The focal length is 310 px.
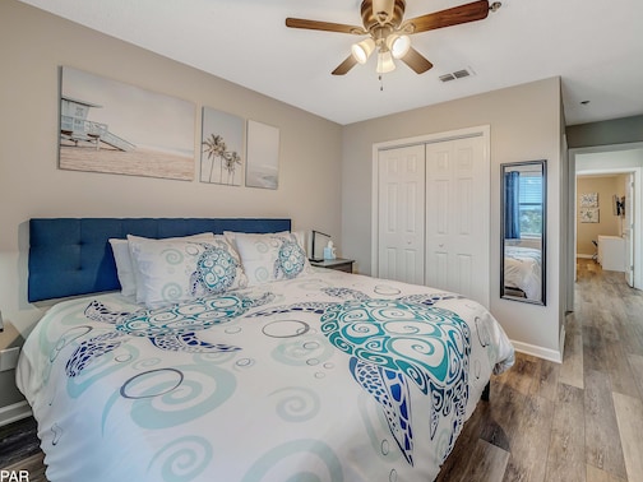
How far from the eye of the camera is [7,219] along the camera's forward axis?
203 centimetres

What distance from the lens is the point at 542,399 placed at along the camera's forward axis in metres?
2.12

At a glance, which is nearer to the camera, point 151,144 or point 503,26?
point 503,26

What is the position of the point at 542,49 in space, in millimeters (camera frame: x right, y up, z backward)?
(1680, 1455, -2130)

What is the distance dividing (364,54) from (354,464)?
1993 millimetres

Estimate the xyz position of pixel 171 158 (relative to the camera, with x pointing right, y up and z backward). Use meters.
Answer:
(-1.23, 0.70, -2.66)

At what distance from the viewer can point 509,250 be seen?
2.88 m

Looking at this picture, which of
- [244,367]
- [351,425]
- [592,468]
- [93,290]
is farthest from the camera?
[93,290]

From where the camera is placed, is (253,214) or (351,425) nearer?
(351,425)

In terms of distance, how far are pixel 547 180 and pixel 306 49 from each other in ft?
7.81

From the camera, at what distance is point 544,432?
1792 millimetres

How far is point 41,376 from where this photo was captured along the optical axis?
1.67 m

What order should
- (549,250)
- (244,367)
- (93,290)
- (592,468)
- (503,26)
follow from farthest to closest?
(549,250), (93,290), (503,26), (592,468), (244,367)

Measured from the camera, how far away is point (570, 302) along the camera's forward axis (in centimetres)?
406

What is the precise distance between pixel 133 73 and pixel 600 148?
510 centimetres

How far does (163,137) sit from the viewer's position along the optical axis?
2600 millimetres

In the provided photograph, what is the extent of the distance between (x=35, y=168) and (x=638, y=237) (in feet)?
26.6

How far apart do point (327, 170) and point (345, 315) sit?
2767 millimetres

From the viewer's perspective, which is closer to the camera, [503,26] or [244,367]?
[244,367]

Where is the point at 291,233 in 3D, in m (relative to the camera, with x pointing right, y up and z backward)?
(-0.27, 0.08, -3.04)

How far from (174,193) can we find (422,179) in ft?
8.44

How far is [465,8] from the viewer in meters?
1.44

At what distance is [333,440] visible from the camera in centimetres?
83
